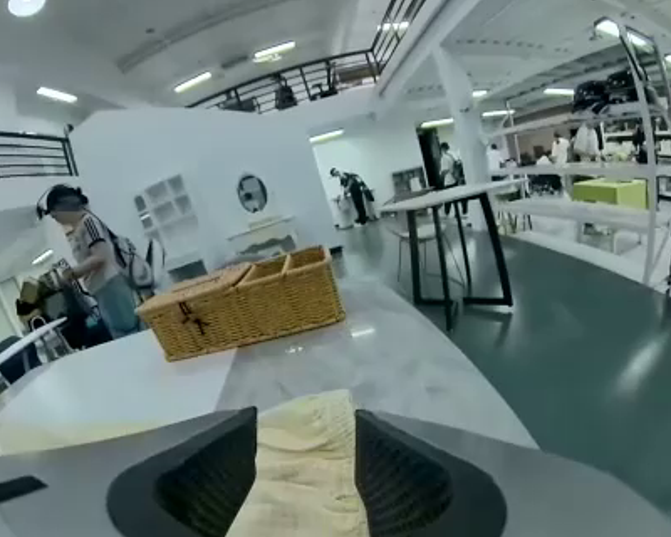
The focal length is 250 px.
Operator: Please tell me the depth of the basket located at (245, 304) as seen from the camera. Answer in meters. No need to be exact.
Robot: about 0.3m
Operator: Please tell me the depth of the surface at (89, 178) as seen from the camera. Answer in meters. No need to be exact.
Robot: about 3.1m
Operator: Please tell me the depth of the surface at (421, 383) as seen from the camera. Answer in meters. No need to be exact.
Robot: about 0.2m
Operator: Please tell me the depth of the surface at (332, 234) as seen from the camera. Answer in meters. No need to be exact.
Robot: about 3.9m
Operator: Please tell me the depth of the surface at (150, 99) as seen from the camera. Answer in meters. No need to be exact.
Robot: about 5.6m
